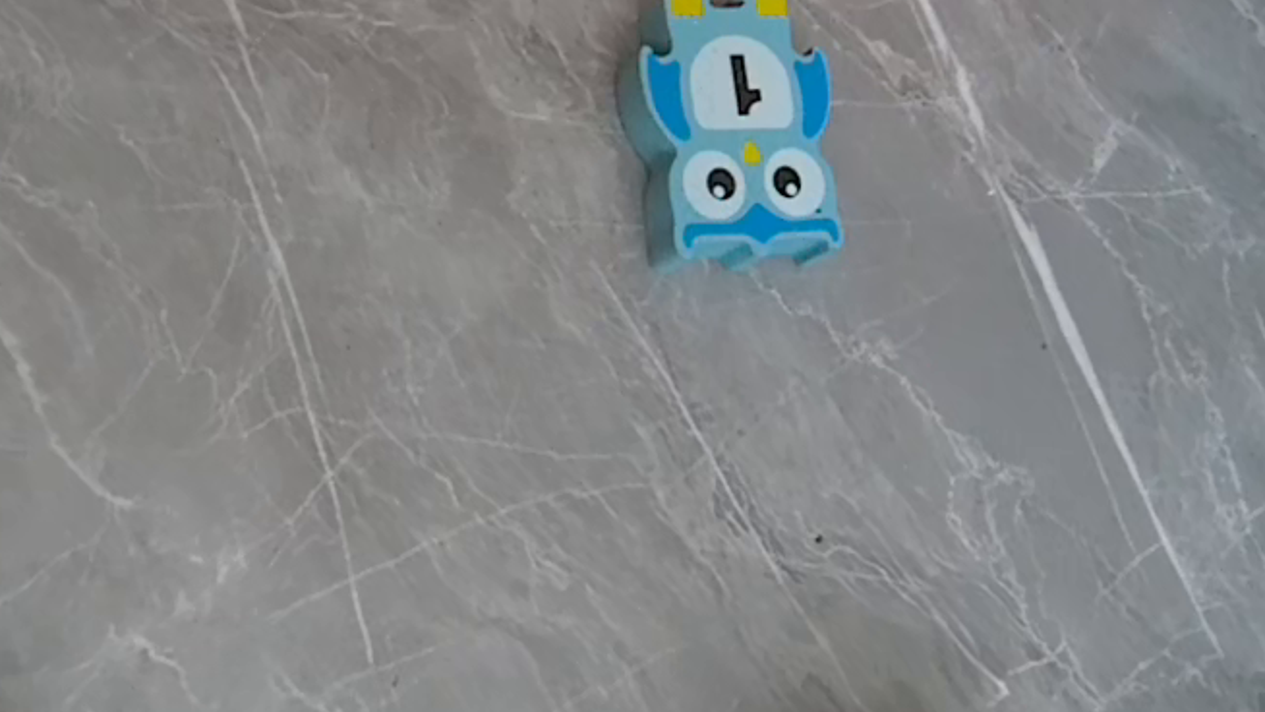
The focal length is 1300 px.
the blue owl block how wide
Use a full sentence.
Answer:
The real-world width of the blue owl block is close to 5.4 centimetres.
